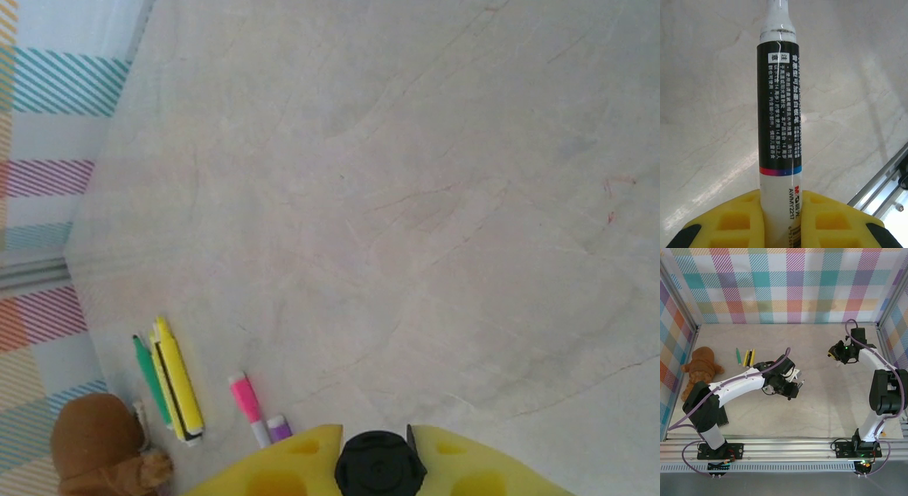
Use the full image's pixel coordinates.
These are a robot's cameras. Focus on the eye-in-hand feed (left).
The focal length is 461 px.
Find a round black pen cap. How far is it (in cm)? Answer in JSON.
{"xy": [378, 471], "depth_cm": 7.2}
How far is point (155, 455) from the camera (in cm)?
56.5
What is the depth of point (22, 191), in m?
0.543
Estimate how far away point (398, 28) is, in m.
0.198
